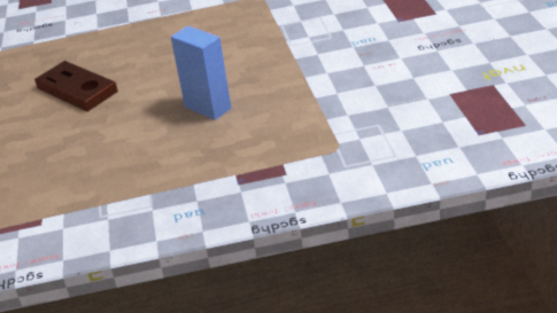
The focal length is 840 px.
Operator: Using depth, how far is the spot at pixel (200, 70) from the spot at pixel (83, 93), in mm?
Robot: 171 millimetres
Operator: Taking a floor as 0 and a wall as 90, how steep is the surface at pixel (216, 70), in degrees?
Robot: 90 degrees
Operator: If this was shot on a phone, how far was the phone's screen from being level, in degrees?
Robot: 52 degrees
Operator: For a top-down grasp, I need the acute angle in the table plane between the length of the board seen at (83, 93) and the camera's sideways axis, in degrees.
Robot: 39 degrees
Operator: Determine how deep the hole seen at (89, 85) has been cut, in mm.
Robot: 9 millimetres
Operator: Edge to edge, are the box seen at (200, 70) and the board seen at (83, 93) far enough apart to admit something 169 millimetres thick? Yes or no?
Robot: no
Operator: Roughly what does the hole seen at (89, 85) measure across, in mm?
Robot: 23 millimetres
